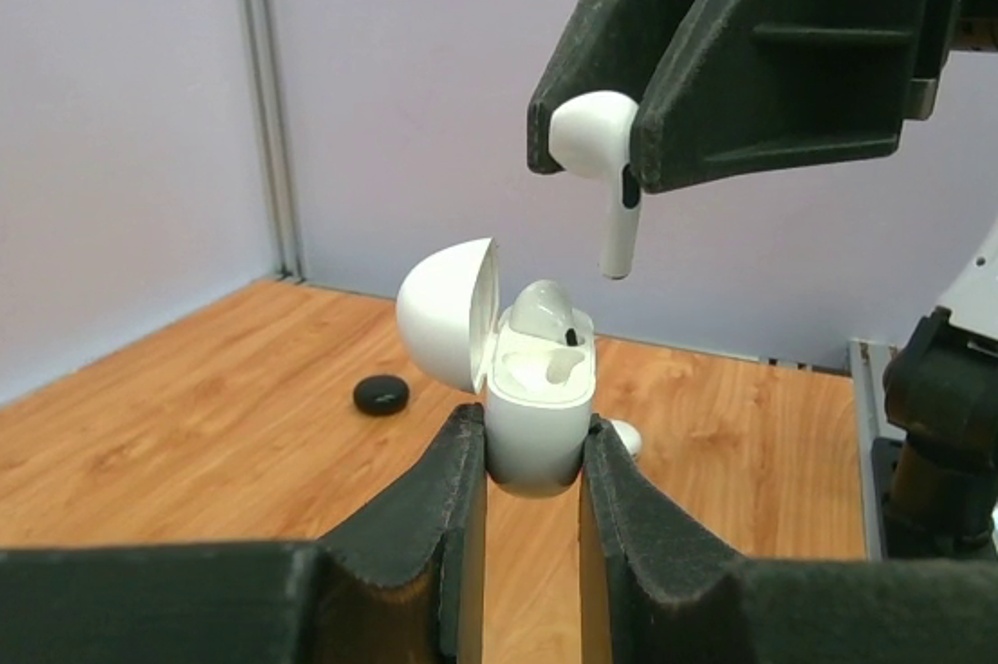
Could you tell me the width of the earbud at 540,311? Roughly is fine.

11 mm

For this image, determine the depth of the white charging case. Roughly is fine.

124 mm

